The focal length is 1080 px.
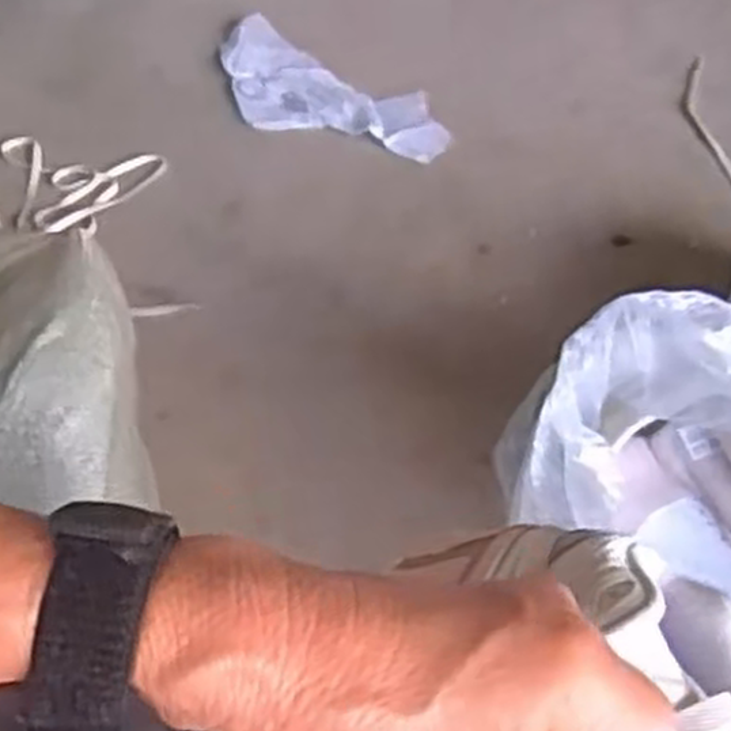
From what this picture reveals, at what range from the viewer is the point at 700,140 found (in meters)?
1.073

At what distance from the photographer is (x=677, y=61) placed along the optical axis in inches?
45.13

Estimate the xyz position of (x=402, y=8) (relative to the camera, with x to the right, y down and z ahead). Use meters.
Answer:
(0.046, -0.414, 1.257)

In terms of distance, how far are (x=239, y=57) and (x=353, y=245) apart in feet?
1.011

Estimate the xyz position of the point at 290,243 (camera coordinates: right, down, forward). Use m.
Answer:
(-0.069, -0.114, 1.020)

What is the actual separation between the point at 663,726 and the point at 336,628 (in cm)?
9.2

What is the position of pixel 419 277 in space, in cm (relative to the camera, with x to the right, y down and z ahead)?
(5.1, -8.0, 98.3)

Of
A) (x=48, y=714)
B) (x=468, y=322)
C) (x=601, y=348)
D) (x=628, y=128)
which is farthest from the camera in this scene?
(x=628, y=128)

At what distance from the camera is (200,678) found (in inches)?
8.92

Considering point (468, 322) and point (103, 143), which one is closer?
point (468, 322)

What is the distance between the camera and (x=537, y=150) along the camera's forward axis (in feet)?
3.562

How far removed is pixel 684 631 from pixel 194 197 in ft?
2.581

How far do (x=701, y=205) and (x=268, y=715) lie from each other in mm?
877

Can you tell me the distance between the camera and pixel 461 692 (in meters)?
0.235

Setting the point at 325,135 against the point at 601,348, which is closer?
the point at 601,348

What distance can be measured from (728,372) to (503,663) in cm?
43.3

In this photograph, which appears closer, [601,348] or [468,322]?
[601,348]

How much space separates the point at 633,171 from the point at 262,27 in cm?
46.0

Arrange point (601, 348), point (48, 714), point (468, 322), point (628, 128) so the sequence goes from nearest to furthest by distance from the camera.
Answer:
point (48, 714) → point (601, 348) → point (468, 322) → point (628, 128)

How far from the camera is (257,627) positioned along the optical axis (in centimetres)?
23.3

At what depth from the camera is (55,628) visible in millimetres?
225

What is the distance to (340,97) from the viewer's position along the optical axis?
115.0cm

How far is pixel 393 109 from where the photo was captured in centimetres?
112.8
